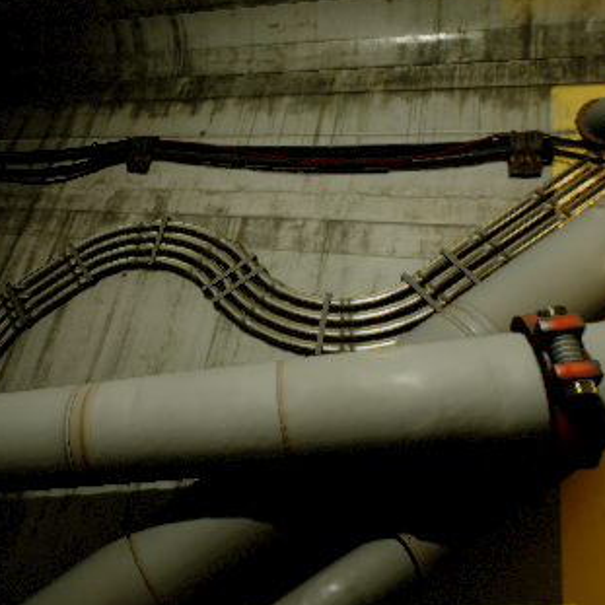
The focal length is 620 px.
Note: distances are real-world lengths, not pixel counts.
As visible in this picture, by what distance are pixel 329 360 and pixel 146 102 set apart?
12.5 ft

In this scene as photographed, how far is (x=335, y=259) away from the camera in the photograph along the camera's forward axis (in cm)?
450

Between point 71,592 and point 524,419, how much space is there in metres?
2.22

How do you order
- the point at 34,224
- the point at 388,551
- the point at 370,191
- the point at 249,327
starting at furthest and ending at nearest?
the point at 34,224 → the point at 370,191 → the point at 249,327 → the point at 388,551

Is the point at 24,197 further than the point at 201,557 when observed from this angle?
Yes

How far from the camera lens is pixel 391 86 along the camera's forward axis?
5179 millimetres

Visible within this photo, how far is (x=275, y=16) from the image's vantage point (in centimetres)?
539

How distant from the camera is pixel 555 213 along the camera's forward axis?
441cm

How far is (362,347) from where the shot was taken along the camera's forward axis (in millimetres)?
4079

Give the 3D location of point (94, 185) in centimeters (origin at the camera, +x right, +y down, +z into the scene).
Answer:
(-185, -104, 522)

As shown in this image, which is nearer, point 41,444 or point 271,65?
point 41,444

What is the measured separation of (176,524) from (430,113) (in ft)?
11.7

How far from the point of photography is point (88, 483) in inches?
116

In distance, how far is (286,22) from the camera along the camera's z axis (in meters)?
5.41

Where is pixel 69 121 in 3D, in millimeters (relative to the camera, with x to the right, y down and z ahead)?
(-2285, -1777, 5677)

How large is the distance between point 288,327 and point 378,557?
160cm

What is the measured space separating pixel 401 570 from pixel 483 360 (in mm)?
1052

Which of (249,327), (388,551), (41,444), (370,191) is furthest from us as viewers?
(370,191)

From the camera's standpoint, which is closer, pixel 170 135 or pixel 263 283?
pixel 263 283

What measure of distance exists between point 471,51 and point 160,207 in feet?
9.21

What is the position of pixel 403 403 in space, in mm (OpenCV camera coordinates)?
(390, 403, 2714)

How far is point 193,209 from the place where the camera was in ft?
16.1

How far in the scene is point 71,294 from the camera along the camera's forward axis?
15.2ft
